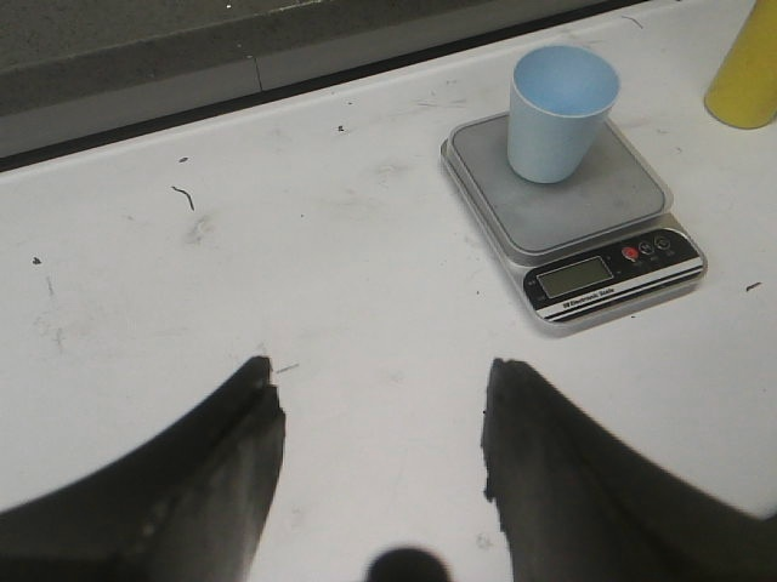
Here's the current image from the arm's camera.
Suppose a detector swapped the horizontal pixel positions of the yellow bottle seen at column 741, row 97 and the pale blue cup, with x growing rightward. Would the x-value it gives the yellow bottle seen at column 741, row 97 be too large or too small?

too small

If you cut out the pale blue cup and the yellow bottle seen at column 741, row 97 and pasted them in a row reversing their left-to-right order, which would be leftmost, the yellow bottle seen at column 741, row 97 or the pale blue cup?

the yellow bottle

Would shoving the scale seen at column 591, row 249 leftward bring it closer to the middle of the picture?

yes

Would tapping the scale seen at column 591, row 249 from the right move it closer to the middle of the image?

yes

